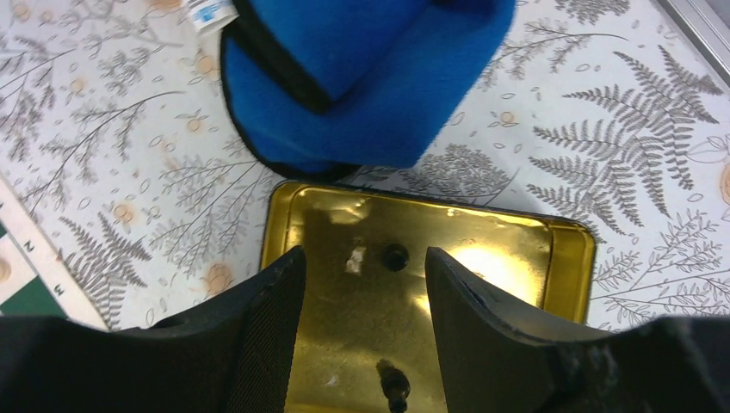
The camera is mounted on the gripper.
Question: Measure the gap from the fingertips to the gold tin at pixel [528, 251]. Give it in centimeters.
Answer: 13.5 cm

Question: Is the blue cloth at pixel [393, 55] to your left, gripper-wise? True or false?
Answer: false

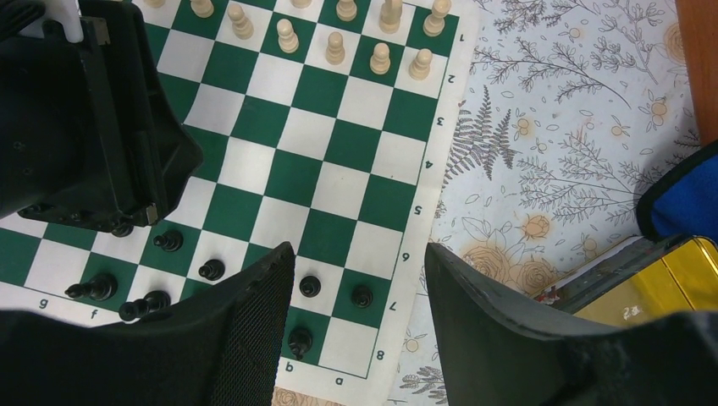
Question: Measure the gap from the fingertips to the board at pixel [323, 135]. Give it in centimeters.
Answer: 15.8 cm

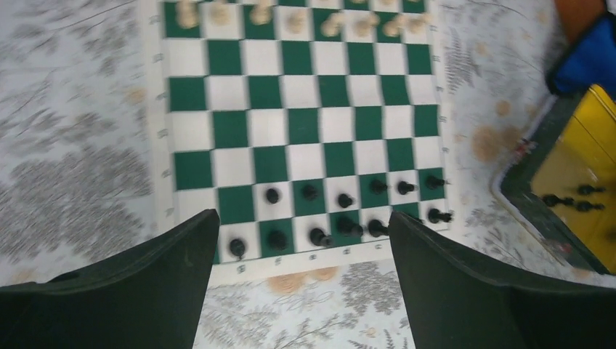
Question: Measure the gap from the fingertips to the blue cloth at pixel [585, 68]. Give it in centimeters.
Answer: 44.4 cm

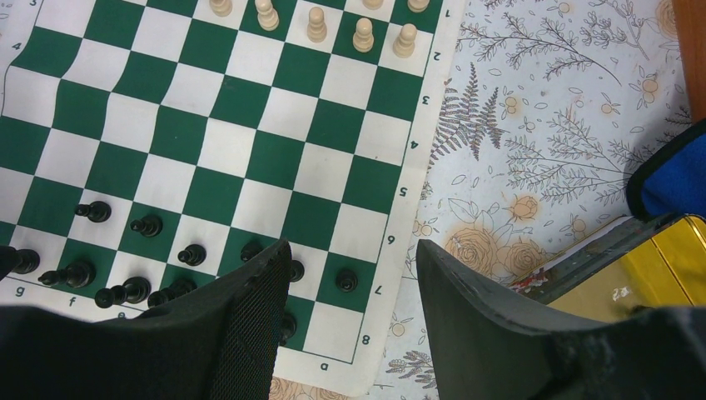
Question: Measure the gap from the fingertips to the board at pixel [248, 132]. Give it in centimeters.
Answer: 16.1 cm

